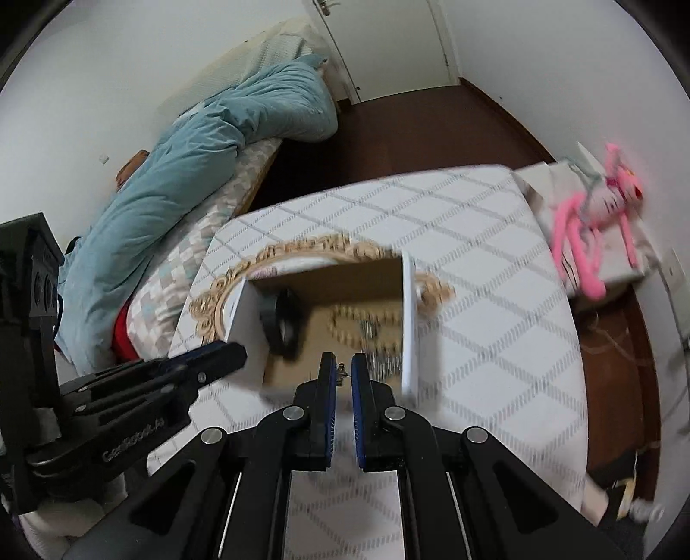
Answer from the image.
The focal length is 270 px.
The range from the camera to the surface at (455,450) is 6.1 centimetres.
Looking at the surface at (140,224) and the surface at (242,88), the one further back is the surface at (242,88).
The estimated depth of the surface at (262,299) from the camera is 30.6 centimetres.
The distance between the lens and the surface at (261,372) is 28.7 centimetres.
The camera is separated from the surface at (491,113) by 117.5 centimetres.
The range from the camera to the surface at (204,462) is 5.1 centimetres.
